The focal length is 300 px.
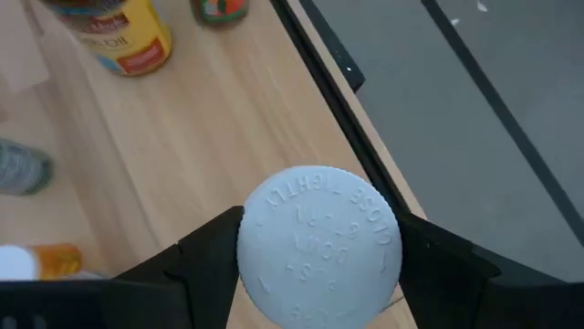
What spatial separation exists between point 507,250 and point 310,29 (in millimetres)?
1233

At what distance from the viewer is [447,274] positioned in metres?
0.070

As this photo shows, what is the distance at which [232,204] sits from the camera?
10.47 inches

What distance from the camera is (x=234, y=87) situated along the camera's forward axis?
0.288 meters

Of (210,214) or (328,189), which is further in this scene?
(210,214)

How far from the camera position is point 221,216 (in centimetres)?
9.5

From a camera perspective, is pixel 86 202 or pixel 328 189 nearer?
pixel 328 189

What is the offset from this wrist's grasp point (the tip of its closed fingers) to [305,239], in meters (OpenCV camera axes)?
(-0.006, 0.002, -0.025)

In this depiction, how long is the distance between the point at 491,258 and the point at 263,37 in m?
0.289

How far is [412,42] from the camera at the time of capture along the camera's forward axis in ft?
4.231

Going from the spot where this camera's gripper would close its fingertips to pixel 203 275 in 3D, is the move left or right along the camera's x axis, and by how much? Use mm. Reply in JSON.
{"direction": "left", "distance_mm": 30}

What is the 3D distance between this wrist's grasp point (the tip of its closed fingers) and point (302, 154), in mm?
174

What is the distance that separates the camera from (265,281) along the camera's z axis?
83 mm

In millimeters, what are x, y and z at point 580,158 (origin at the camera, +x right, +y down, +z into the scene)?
(1222, -34, 1240)

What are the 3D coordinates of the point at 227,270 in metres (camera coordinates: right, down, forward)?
(-0.018, 0.029, 0.083)

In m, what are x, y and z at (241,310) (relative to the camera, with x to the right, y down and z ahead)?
(-0.041, 0.121, 0.248)

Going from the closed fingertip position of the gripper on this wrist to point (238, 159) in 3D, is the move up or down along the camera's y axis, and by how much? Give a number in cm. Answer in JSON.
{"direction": "up", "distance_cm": 2.5}

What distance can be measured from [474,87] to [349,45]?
56.5cm

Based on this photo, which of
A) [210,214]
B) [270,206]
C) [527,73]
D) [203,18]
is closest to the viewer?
[270,206]

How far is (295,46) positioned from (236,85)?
93 millimetres

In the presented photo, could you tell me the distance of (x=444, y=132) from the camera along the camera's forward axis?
1214mm

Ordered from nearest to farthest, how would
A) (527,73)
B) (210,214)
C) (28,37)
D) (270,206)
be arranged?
(270,206), (210,214), (28,37), (527,73)

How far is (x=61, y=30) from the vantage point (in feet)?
1.088

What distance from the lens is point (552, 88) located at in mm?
1298

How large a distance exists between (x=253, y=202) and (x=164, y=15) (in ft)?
0.947

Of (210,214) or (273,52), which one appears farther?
(273,52)

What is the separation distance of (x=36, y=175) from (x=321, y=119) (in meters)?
0.276
